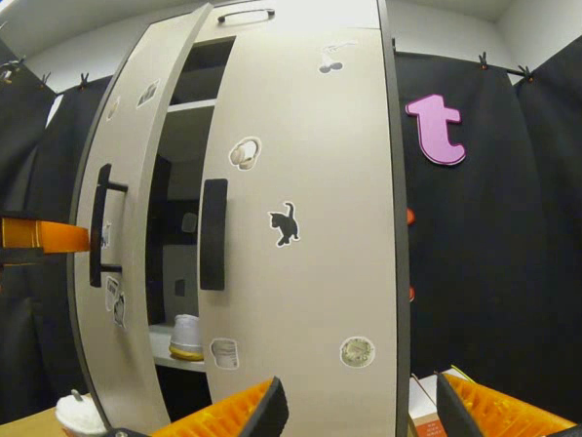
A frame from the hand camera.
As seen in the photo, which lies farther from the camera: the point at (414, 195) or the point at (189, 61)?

point at (414, 195)

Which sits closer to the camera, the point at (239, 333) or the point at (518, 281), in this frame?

point at (239, 333)

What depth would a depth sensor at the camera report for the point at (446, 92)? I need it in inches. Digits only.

35.3

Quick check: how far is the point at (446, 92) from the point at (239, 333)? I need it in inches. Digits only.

40.5

